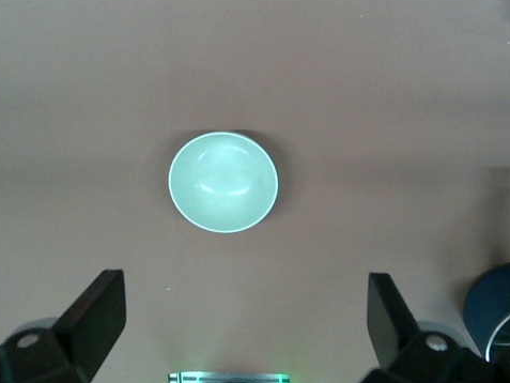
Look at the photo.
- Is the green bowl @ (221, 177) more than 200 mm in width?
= Nope
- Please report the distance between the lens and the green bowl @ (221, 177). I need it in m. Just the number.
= 0.561
